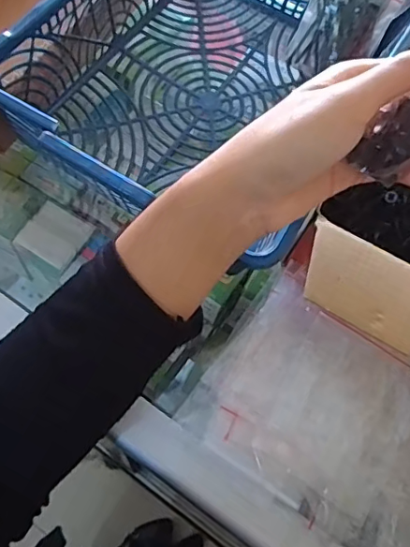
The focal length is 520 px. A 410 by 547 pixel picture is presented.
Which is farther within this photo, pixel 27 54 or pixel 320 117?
pixel 27 54

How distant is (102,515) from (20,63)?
119.3 centimetres

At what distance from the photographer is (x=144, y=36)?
43.9 centimetres

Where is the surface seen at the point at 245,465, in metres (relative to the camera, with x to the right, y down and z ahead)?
(0.022, 0.108, 0.316)

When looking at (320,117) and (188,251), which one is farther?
(188,251)

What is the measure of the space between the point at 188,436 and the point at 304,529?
3.12 inches

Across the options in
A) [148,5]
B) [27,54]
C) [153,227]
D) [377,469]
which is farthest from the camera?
[148,5]

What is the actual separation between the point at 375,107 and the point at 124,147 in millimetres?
230

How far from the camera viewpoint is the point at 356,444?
12.04 inches

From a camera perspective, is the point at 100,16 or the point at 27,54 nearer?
the point at 27,54

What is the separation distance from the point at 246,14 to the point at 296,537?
1.354 feet

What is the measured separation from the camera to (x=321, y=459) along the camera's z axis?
30.7cm

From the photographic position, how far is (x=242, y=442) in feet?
1.035

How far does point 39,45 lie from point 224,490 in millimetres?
317

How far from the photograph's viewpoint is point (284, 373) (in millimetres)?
313

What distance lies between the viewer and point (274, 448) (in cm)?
31.1

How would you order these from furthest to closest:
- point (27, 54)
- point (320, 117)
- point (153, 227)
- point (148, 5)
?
point (148, 5) → point (27, 54) → point (153, 227) → point (320, 117)

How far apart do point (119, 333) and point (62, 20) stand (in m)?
0.236

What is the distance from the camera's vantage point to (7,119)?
346 millimetres

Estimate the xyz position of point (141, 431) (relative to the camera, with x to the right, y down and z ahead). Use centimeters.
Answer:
(-3.9, 9.3, 32.5)

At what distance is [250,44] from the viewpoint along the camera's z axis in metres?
0.454

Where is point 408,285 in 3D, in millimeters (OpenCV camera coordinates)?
(107, 5, 286)

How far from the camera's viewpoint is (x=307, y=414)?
0.309 meters
